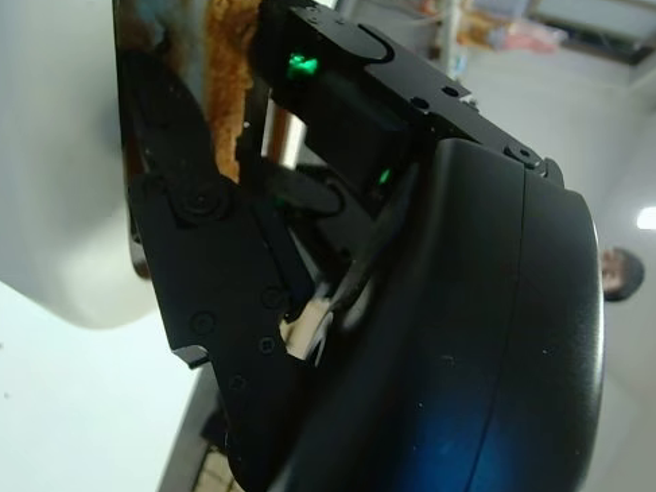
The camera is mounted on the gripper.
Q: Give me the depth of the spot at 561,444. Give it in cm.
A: I'd estimate 5.6 centimetres.
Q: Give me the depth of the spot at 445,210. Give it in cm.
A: I'd estimate 6.7 centimetres.
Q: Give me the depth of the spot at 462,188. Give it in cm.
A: I'd estimate 7.0 centimetres.
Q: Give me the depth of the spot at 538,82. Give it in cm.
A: I'd estimate 362.5 centimetres.
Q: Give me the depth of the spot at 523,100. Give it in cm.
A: I'd estimate 367.1 centimetres.
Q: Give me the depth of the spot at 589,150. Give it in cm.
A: I'd estimate 368.3 centimetres.
